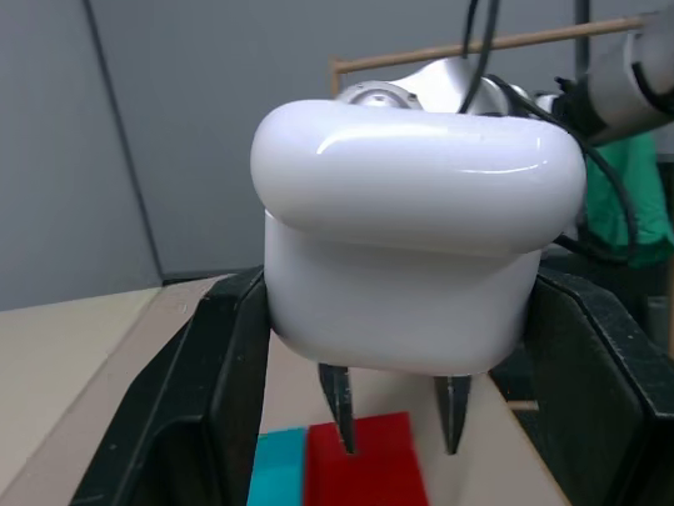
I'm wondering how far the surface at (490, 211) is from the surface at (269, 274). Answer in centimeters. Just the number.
4.2

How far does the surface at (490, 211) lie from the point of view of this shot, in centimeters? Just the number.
7.1

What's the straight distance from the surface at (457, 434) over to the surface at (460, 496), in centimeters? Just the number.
6.0

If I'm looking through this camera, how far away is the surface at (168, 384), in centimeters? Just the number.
6.5

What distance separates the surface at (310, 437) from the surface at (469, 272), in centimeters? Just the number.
26.9

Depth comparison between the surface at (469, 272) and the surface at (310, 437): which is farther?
surface at (310, 437)

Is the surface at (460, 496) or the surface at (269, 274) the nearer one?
surface at (269, 274)

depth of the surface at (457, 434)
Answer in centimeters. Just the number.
24.9

